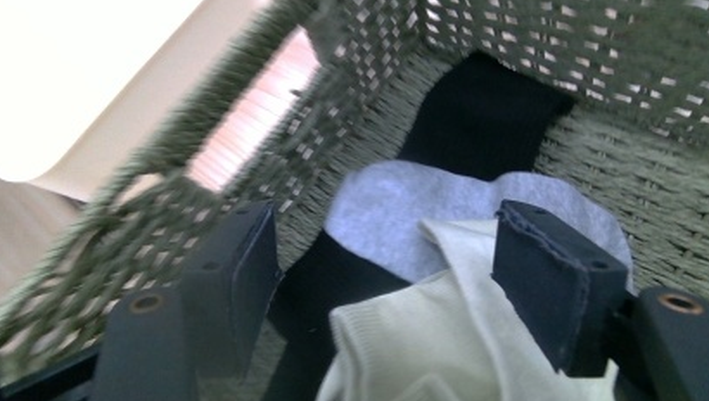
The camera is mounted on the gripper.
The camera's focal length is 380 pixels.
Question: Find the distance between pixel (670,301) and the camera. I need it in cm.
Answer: 6 cm

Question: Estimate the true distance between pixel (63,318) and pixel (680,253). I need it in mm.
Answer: 265 mm

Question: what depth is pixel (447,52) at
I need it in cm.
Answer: 25 cm

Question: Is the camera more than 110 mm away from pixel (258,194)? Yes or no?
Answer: yes

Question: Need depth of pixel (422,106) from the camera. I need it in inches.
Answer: 9 in

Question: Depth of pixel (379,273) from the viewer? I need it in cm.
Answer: 19 cm

